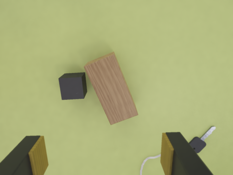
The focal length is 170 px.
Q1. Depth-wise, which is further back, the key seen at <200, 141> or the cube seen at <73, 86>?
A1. The key is deeper.

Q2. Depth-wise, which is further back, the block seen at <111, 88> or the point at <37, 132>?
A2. The point at <37, 132> is deeper.

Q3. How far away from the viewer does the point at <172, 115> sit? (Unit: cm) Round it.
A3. The point at <172, 115> sits about 27 cm away.

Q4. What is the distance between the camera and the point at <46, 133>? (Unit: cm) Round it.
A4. It's 28 cm away.

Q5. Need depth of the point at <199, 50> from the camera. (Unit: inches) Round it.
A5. Depth: 9 in.

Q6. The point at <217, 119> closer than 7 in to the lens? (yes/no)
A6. No.

